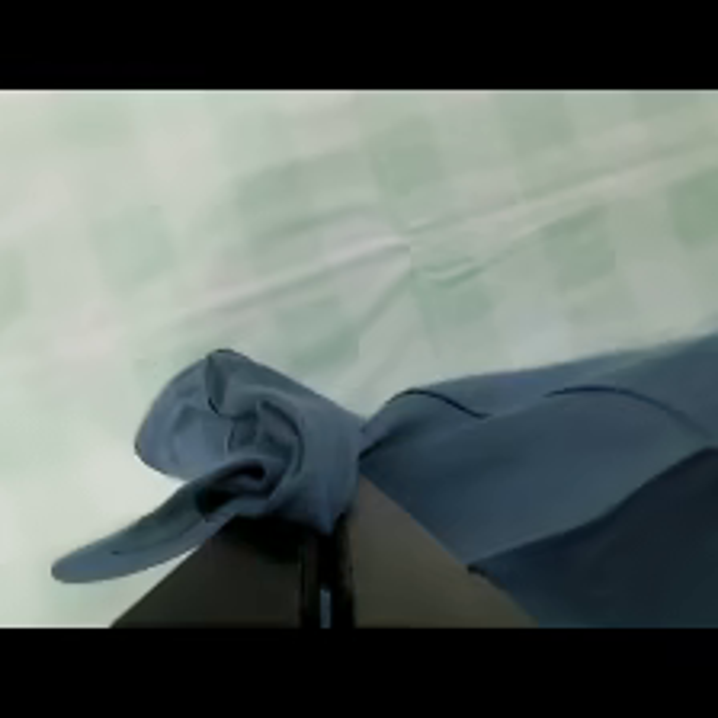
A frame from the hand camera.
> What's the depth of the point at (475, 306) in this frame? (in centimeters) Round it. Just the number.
42
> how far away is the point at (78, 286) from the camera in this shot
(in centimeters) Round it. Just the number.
40
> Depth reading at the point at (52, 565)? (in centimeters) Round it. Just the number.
39
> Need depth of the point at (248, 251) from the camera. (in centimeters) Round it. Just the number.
41
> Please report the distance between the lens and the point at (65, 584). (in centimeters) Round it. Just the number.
40
